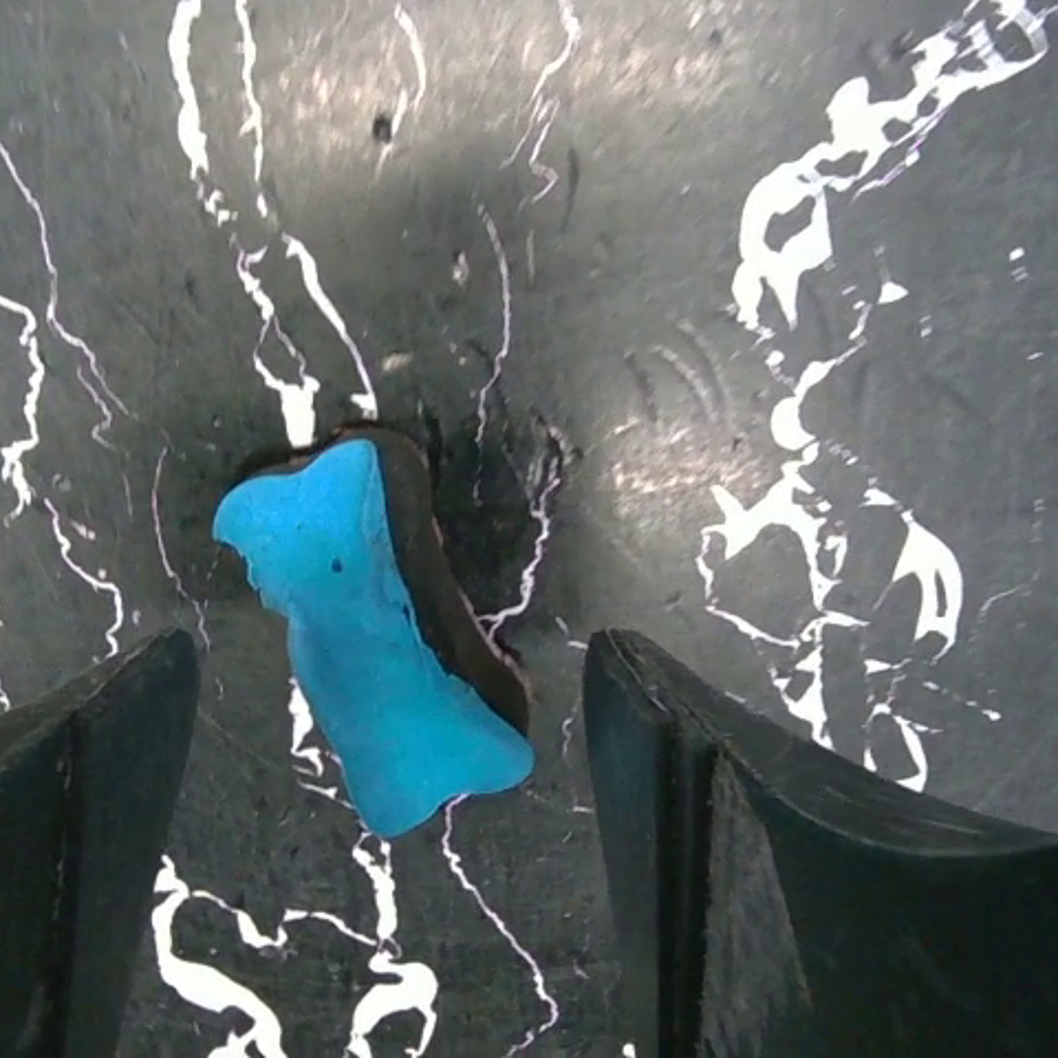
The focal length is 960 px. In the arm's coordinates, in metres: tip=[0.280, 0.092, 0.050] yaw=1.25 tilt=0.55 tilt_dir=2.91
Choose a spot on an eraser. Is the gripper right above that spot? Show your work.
Eraser: at (375, 640)
Going straight down, the gripper lands at: (395, 607)
Error right in the image: about -0.004 m
Error up in the image: about -0.006 m
Image right, in the arm's axes = (cos(yaw), sin(yaw)) = (cos(1.25), sin(1.25)) = (0.315, 0.949)
Image up, in the arm's axes = (-sin(yaw), cos(yaw)) = (-0.949, 0.315)
Move = error right * image right + error up * image up = -0.004 * (0.315, 0.949) + (-0.006) * (-0.949, 0.315) = (0.004, -0.006) m
Target = tip + move = (0.280, 0.092) + (0.004, -0.006) = (0.284, 0.086) m
Length of the move = sqrt(0.004^2 + (-0.006)^2) = 0.007 m
Lined up (within 0.02 m)? 0.007 < 0.02, so yes
